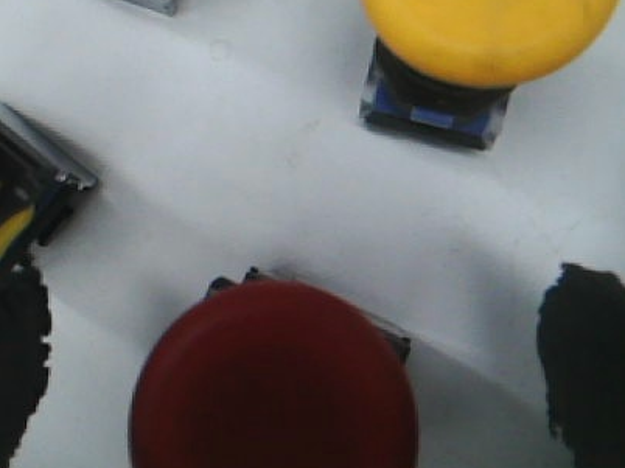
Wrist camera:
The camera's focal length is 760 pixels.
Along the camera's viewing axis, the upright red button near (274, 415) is 10 cm out.
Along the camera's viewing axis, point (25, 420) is 11 cm out.
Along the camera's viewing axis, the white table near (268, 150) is 18 cm out.
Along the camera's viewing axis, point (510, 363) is 18 cm out.
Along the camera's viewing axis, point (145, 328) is 18 cm out.
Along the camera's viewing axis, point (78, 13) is 18 cm out.
